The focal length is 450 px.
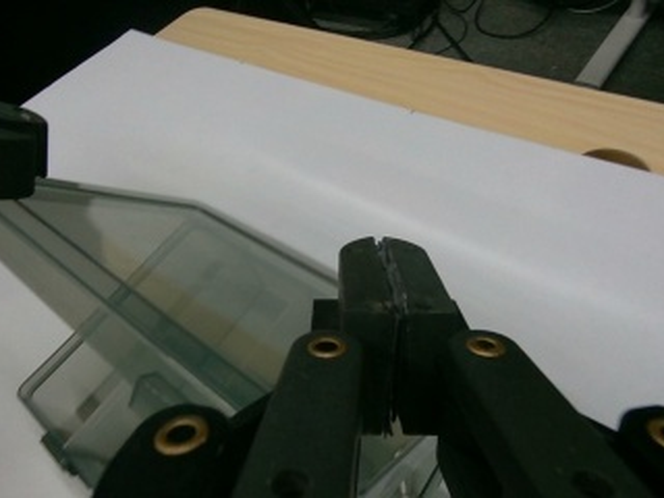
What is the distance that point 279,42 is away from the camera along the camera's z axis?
508mm

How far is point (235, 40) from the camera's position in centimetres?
53.1

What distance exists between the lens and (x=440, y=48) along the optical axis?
4.939 feet

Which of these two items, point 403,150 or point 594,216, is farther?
point 403,150

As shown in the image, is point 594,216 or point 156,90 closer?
point 594,216

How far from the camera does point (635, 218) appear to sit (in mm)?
258

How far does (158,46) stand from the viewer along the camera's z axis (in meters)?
0.517

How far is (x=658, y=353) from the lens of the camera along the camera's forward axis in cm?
21.6

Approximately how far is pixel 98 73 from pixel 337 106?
30.4 cm

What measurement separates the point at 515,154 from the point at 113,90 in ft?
1.349

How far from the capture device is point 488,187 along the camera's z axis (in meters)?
0.297

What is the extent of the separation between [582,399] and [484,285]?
0.075 m

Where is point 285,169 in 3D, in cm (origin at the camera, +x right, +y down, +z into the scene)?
(-3.6, -6.2, 35.1)

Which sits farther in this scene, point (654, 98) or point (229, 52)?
point (654, 98)

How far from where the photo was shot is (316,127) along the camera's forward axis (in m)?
0.373

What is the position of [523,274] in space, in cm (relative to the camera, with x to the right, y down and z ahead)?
(10.9, 1.5, 25.5)

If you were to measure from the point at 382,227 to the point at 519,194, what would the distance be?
9.1 centimetres
